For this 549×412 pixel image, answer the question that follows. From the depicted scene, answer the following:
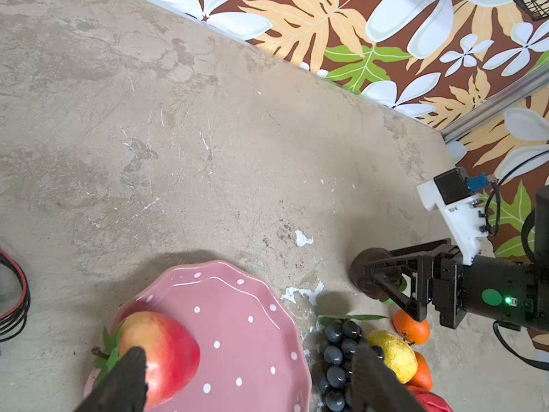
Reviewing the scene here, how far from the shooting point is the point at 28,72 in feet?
0.934

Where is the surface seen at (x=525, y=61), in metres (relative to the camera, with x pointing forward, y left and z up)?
(0.713, -0.551, 0.301)

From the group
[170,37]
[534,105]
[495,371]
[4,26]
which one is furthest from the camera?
[534,105]

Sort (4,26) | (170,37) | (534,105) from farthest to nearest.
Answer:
(534,105) > (170,37) > (4,26)

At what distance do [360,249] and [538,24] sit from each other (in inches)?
22.67

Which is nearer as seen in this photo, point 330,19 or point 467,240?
point 467,240

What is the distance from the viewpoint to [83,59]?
1.067 feet

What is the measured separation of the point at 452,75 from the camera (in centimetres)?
71.5

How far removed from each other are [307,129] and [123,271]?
35.8 centimetres

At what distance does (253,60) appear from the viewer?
1.671 feet

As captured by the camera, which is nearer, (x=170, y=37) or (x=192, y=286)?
(x=192, y=286)

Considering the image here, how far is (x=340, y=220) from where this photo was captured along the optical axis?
46.9 centimetres

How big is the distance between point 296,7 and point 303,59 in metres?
0.106

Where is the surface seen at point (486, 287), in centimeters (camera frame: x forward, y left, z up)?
(31.7, -20.2, -7.2)

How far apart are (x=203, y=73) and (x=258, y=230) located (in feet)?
0.751

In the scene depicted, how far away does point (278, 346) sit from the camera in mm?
318

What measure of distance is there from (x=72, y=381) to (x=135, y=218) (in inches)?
5.21

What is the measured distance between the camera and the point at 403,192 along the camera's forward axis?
60.8cm

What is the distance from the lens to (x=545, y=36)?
659 millimetres

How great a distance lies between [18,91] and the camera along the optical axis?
273mm

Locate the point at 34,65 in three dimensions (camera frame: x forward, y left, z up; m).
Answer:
(0.291, 0.248, 0.135)

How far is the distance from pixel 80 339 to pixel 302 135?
39.1 cm

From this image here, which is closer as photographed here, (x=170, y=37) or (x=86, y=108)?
(x=86, y=108)
